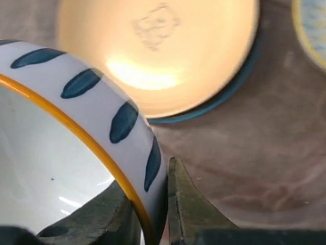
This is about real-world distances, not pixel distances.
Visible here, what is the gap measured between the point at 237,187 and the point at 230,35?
15.5 cm

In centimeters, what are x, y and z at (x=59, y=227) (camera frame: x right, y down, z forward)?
(-2.3, 2.3, 7.8)

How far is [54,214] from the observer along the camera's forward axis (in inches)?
6.76

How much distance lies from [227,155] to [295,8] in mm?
159

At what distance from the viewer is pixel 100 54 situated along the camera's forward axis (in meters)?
0.366

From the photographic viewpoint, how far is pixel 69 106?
0.313 ft

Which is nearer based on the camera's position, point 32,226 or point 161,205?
point 161,205

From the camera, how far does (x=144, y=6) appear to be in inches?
14.25

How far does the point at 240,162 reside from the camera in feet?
1.197

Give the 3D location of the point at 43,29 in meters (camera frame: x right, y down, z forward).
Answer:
(-0.149, -0.115, 0.438)

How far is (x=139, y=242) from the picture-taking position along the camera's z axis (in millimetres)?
121

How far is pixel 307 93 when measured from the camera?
352mm

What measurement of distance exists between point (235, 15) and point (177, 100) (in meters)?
0.096

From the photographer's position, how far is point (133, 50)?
0.362 m

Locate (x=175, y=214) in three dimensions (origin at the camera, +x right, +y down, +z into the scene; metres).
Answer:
(0.003, 0.023, 0.088)

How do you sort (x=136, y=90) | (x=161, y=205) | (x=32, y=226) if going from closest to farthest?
(x=161, y=205) → (x=32, y=226) → (x=136, y=90)

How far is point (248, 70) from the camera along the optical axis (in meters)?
0.342

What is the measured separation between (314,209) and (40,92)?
0.324 m

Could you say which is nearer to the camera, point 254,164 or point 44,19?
point 254,164

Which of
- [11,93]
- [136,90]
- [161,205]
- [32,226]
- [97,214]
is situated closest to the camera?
[97,214]

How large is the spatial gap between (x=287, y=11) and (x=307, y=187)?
18.3cm
